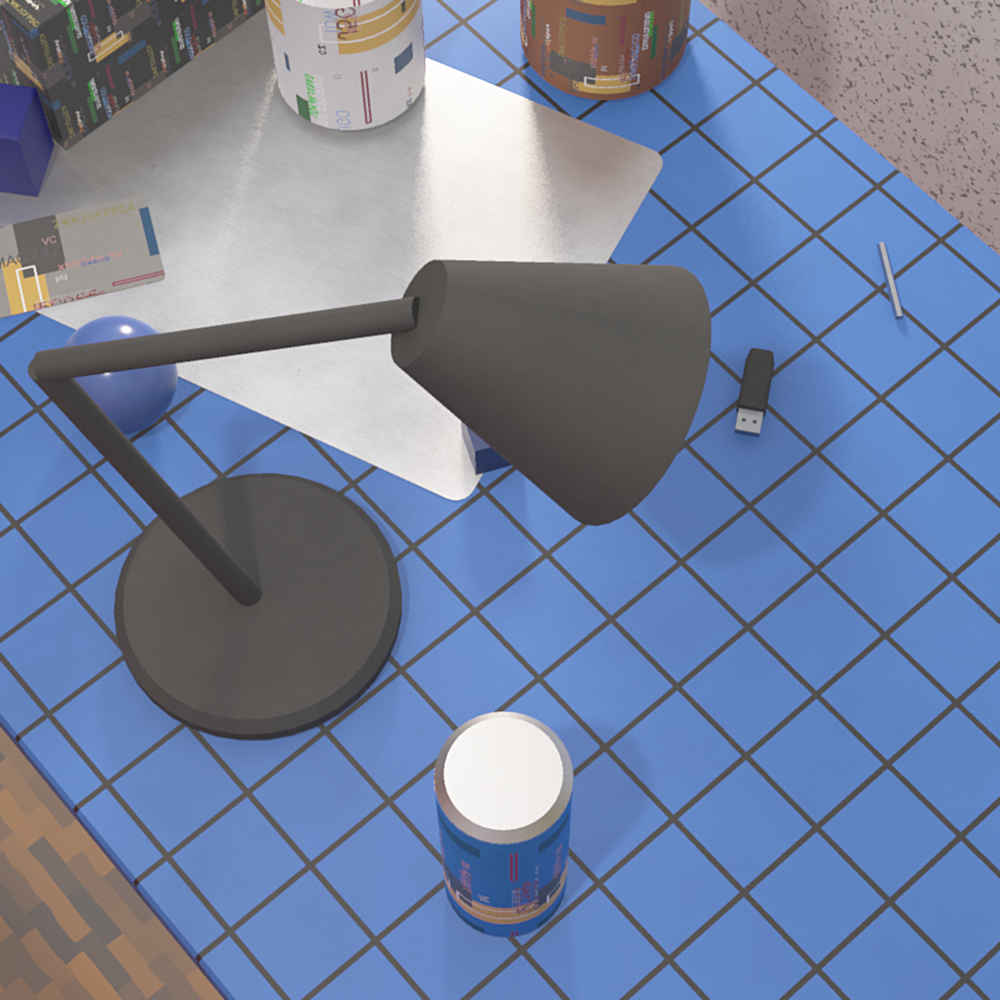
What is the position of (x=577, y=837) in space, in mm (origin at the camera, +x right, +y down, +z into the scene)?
(34, 148, 940)

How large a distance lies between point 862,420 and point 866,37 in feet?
1.698

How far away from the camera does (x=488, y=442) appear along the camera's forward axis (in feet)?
2.528

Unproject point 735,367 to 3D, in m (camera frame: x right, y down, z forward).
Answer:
(0.115, -0.065, 1.050)

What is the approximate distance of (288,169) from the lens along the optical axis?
1107mm

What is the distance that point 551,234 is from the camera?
108.7 centimetres

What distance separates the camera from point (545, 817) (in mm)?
806

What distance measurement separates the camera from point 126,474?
2.842 feet

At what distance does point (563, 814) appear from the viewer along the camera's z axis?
813 millimetres

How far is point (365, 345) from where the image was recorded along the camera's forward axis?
1057mm

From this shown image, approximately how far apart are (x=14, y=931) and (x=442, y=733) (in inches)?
36.26

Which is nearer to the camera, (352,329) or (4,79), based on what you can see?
(352,329)

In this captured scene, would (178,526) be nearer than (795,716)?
Yes

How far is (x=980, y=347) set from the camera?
41.51 inches

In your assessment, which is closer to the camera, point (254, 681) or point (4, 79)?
point (254, 681)

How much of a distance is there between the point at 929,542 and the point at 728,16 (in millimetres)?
696

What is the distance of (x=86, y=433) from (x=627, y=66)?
0.395 meters

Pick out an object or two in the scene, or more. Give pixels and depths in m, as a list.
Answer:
- can (504, 822): 0.804 m
